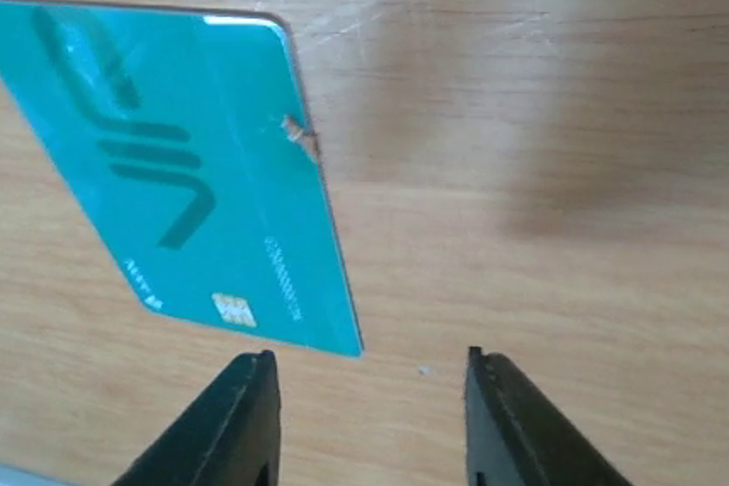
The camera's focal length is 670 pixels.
Up or down in image to aim the gripper at the teal-green credit card at [165, 113]:
up
the teal-green credit card at [165, 113] forward distance from tips along the tool axis:
0.027 meters
lateral correction for the teal-green credit card at [165, 113]:
0.033 meters left
